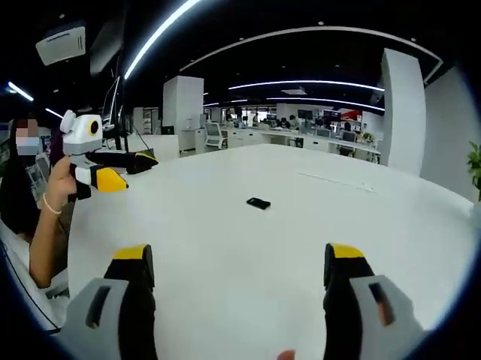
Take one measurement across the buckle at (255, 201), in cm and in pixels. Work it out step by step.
Real size ≈ 4.4 cm
Opposite edges: (247, 199), (268, 206)
Apparent size = sqrt((268 - 247)^2 + (206 - 199)^2) = 22 px
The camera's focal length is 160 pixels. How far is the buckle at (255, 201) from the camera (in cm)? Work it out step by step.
Distance = focal length * real size / apparent size = 160 * 4.4 / 22 = 32.0 cm
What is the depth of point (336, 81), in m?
3.343
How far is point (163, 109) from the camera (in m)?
4.857
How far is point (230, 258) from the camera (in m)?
0.170
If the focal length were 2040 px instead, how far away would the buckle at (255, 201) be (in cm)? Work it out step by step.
Distance = focal length * real size / apparent size = 2040 * 4.4 / 22 = 408.0 cm
